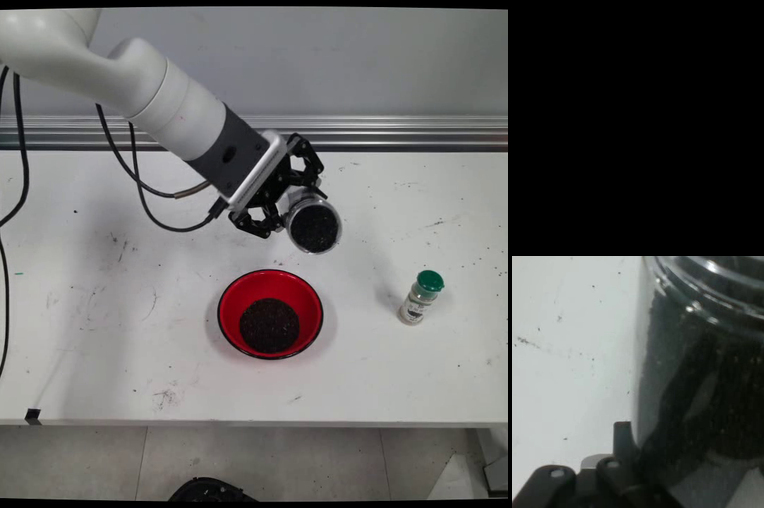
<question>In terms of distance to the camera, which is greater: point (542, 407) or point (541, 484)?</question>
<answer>Point (542, 407).</answer>
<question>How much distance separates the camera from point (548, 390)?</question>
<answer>49.4cm.</answer>
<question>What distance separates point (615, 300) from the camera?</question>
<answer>43.9cm.</answer>
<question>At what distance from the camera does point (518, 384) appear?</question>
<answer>52.2cm.</answer>
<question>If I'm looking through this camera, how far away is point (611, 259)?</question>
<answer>44.1cm.</answer>
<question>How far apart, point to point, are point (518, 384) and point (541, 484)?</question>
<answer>41.4cm.</answer>
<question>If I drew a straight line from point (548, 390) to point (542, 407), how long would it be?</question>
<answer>2.0cm.</answer>
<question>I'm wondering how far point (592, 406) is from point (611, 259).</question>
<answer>14.3cm.</answer>
